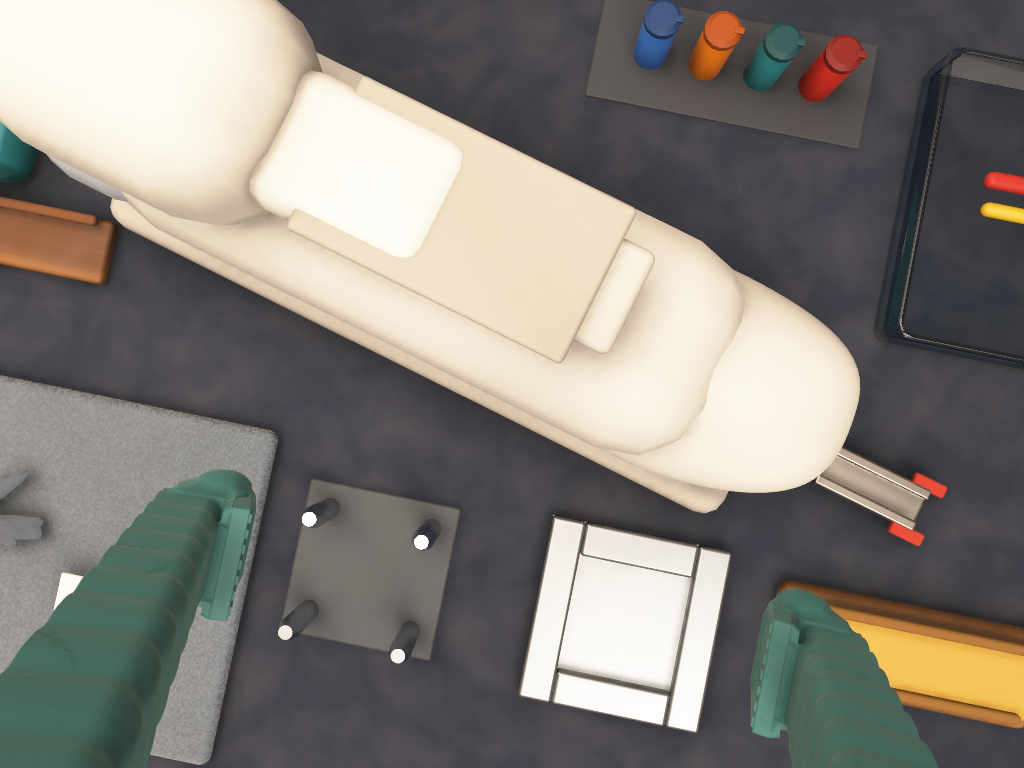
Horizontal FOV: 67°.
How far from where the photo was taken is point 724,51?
0.56 m

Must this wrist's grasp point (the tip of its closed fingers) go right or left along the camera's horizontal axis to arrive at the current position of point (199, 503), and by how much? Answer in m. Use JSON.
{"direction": "left", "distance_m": 0.101}

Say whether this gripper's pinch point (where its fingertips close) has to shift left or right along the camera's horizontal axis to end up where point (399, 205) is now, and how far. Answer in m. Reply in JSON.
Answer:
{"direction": "left", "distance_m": 0.054}

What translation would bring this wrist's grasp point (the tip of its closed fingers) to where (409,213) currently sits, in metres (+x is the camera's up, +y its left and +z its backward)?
(0.165, 0.049, -0.100)

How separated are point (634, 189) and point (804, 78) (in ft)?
0.50

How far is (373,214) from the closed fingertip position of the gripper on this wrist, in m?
0.20

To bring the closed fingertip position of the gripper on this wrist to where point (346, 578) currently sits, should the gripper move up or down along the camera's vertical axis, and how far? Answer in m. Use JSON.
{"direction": "down", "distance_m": 0.072}

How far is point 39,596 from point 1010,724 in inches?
29.08

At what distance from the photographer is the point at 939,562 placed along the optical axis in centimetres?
59.7

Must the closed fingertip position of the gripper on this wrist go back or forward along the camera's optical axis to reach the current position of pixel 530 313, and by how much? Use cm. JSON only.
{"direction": "forward", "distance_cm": 10.2}

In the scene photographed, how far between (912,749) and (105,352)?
2.006 ft

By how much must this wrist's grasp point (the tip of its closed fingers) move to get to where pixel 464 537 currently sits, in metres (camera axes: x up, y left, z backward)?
(-0.041, 0.033, -0.308)

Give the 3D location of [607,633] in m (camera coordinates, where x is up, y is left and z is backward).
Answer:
(-0.192, -0.074, -0.595)

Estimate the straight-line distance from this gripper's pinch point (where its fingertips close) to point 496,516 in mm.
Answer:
310

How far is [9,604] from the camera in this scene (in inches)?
23.12

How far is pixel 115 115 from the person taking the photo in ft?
1.20

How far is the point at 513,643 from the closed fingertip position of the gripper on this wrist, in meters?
0.33

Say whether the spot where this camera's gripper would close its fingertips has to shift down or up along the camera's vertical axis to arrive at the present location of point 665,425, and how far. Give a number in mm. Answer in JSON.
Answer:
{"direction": "up", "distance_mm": 54}

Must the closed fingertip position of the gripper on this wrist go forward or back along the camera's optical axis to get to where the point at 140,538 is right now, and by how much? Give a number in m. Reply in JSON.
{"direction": "back", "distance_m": 0.093}

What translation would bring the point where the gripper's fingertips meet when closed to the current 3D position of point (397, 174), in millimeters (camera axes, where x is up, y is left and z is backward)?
(185, 55, -101)
